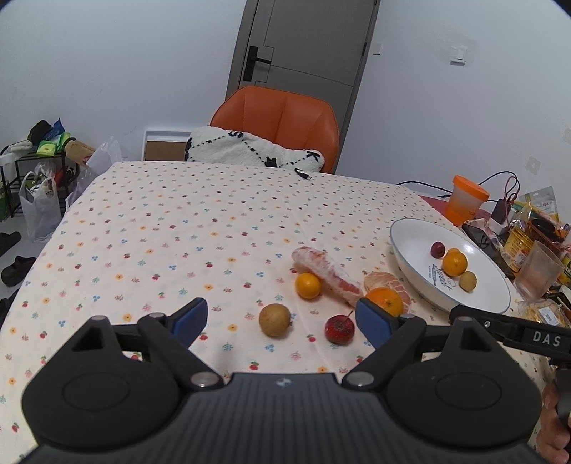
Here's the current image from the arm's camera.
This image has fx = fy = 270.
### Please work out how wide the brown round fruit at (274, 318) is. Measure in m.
Somewhere near 0.025m.

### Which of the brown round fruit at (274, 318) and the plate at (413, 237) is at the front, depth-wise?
The nearer one is the brown round fruit.

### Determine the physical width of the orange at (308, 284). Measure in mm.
24mm, roughly.

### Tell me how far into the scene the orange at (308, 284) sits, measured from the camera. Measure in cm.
24.3cm, roughly.

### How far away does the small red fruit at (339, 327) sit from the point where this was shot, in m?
It's roughly 0.206m from the lens.

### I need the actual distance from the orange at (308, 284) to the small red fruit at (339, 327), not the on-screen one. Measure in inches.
Straight line: 2.1in.

